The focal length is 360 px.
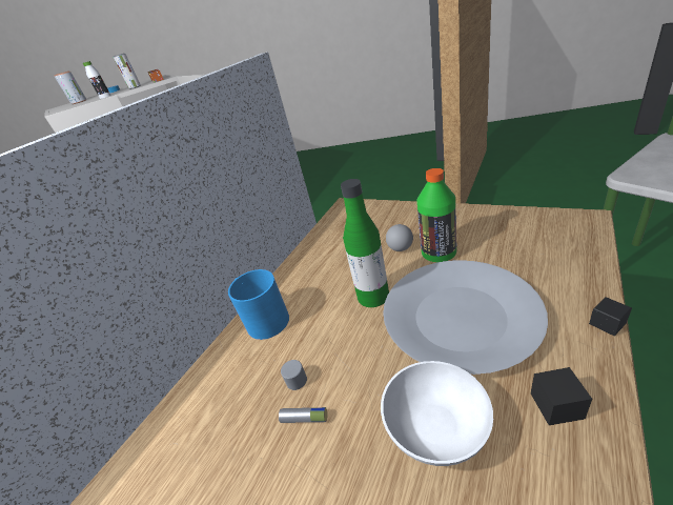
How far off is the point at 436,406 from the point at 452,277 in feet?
0.821

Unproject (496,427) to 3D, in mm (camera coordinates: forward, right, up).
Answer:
(438, 195, -213)

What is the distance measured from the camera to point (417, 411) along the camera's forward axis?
47.0cm

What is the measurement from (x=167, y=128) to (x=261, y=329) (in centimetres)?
40.0

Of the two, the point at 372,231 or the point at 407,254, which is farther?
the point at 407,254

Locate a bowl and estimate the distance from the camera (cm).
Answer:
[436,412], 46.4 cm

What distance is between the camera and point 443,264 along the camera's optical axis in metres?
0.665

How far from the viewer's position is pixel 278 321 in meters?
0.631

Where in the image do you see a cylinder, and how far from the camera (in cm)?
[293,375], 52.4 cm

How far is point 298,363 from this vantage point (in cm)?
54.0

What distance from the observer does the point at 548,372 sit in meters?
0.436

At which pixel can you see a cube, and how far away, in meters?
(561, 396), 0.411 meters

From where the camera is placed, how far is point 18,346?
19.50 inches

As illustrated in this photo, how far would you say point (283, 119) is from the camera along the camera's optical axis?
36.92 inches

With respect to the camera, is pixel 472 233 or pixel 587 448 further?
pixel 472 233

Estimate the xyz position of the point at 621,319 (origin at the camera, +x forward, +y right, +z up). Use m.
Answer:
(0.486, 0.385, -0.090)

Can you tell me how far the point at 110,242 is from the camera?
0.589m

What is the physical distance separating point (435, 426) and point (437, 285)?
258 mm

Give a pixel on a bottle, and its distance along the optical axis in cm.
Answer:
[436,218], 64.8 cm

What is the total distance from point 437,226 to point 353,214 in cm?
19.3

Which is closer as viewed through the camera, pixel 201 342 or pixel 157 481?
pixel 157 481
